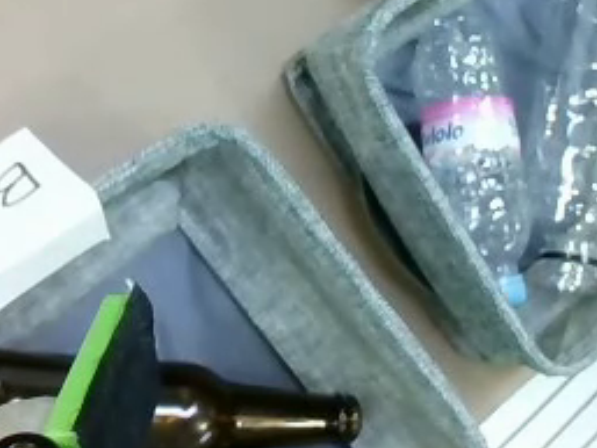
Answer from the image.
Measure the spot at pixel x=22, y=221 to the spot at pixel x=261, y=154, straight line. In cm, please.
11.0
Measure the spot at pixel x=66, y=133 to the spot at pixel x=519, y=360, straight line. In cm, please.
27.2
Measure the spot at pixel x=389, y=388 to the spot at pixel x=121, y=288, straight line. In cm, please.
14.8
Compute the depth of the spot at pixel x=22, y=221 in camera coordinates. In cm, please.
35.4
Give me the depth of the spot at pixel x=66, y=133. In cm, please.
43.7
